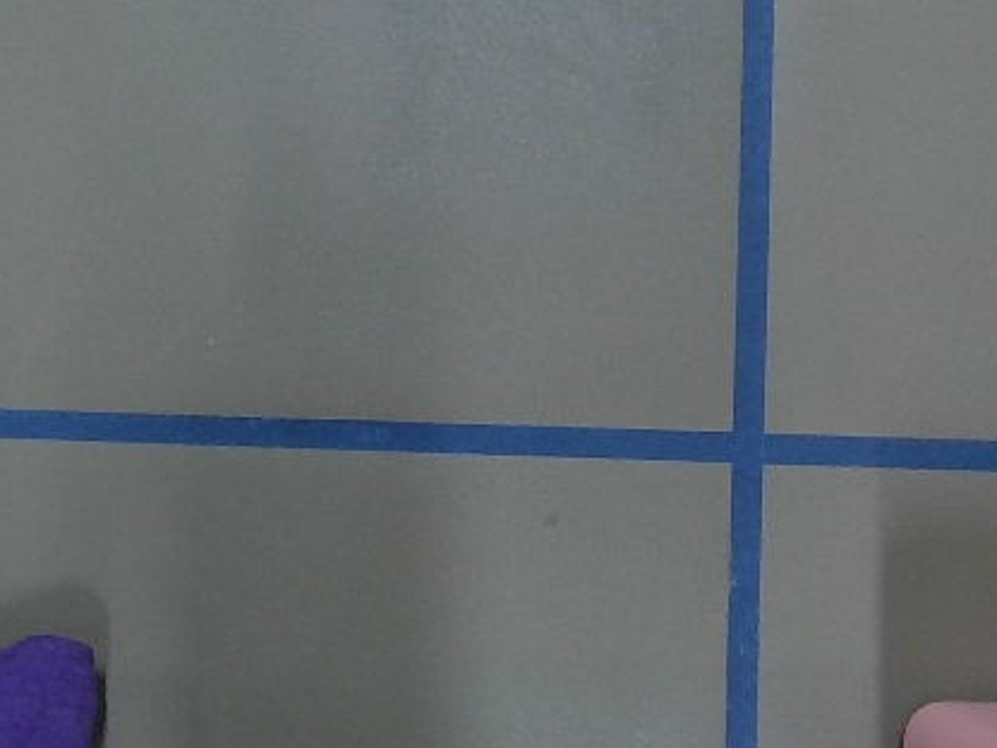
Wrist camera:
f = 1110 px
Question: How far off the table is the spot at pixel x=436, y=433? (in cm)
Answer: 0.0

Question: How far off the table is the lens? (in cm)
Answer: 36.2

